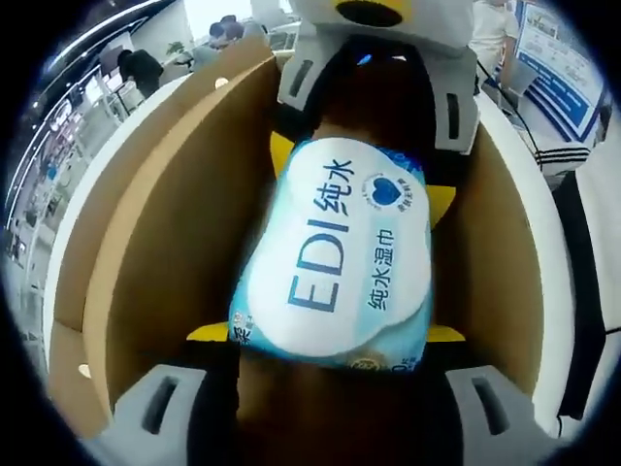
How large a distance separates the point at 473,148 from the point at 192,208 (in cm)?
15.9

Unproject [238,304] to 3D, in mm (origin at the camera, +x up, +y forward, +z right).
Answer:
(-30, 81, -37)

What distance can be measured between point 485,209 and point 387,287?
69 mm

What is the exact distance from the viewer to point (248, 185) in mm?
137

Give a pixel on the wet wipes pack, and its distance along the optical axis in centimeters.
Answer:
(335, 262), 8.1 centimeters

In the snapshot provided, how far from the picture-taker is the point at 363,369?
0.07 m

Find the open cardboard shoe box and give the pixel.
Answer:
(146, 243)

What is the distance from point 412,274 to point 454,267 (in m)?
0.05

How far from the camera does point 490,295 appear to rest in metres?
0.07

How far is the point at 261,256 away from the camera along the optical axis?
0.09m

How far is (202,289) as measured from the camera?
0.10 m

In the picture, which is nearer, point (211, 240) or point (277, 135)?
point (211, 240)

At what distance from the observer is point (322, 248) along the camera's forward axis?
84 mm

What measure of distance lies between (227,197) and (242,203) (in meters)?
0.02

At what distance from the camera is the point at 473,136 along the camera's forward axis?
3.10 inches

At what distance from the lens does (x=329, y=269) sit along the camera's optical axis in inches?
3.15

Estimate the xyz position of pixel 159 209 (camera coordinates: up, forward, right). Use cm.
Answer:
(1.2, 6.5, -6.8)

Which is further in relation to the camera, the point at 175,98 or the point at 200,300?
the point at 175,98

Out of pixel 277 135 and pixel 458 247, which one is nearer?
pixel 458 247
